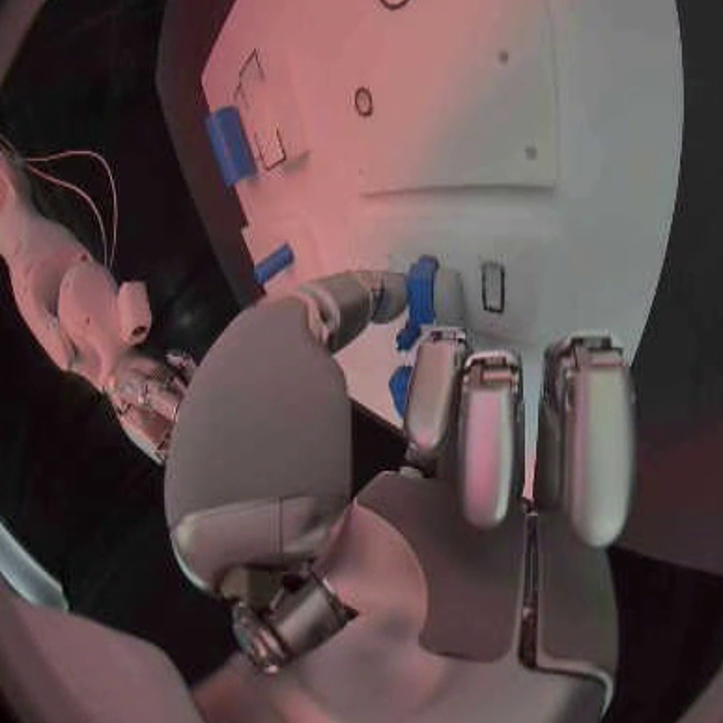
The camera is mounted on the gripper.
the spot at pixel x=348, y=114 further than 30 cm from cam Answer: nope
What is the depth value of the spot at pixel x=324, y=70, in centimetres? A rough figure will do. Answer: 10 cm.
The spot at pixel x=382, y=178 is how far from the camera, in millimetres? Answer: That's 120 mm.
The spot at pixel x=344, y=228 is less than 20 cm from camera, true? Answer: yep
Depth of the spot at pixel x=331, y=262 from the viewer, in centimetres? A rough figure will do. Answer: It's about 20 cm away.
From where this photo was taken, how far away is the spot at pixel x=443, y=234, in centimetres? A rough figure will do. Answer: Looks like 12 cm.
